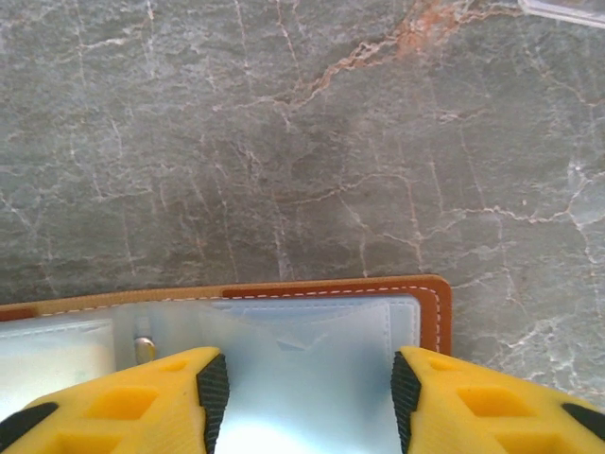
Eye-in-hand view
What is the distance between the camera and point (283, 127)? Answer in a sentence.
The camera is separated from point (283, 127) by 0.088 metres.
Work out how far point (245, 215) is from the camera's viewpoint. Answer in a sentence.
The distance from the camera to point (245, 215) is 0.091 metres.
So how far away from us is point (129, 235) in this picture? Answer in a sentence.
From where the picture was taken, point (129, 235) is about 0.091 metres away.
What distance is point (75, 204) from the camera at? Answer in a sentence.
Measured from the camera, point (75, 204) is 0.089 metres away.
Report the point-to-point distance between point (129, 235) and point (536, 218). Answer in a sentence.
Taking depth into account, point (129, 235) and point (536, 218) are 0.104 metres apart.
